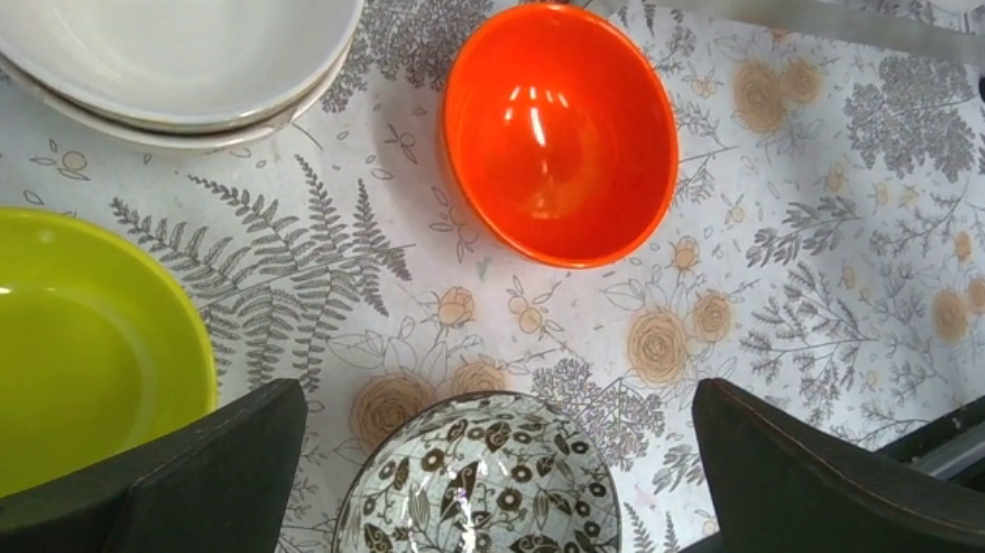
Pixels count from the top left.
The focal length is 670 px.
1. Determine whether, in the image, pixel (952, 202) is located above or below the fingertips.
Pixel (952, 202) appears above the fingertips in the image.
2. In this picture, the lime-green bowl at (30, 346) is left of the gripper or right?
Looks like left.
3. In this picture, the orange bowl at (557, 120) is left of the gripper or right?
Looks like right.
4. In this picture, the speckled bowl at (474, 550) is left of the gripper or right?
Looks like left.
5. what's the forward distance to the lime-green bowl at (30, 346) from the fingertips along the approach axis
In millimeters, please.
The lime-green bowl at (30, 346): 52 mm.
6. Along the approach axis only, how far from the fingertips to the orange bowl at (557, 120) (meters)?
The orange bowl at (557, 120): 0.18 m.
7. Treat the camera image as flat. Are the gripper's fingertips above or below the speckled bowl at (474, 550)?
In the camera image, the gripper's fingertips are above the speckled bowl at (474, 550).
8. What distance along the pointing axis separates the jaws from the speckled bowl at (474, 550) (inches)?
Approximately 1 in.
